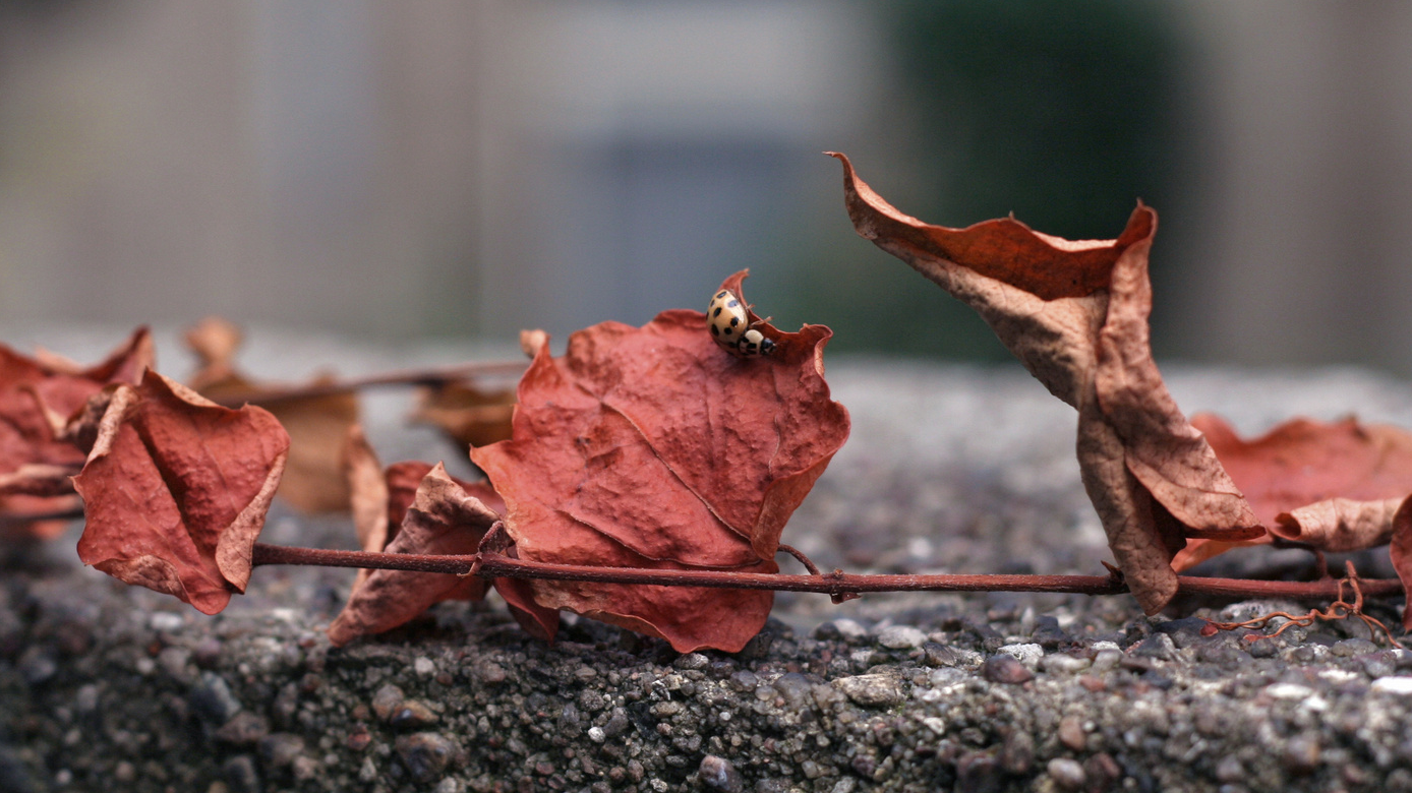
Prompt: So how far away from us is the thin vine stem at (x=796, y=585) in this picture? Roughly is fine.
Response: 12 centimeters

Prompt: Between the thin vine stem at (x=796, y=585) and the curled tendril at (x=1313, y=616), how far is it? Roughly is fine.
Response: 4 centimeters

